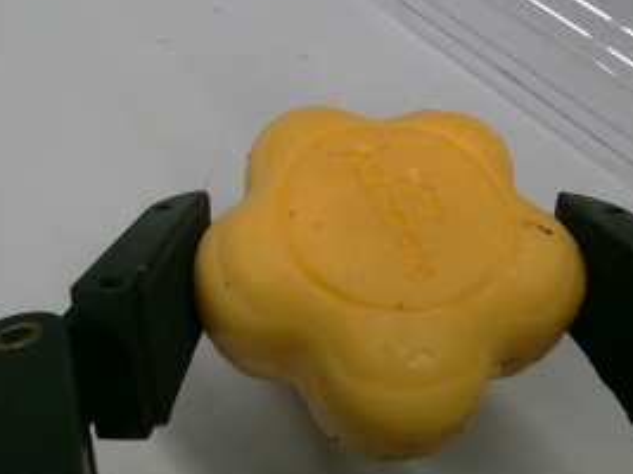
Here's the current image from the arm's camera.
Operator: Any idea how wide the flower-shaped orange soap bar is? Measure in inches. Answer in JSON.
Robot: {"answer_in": 2.1}
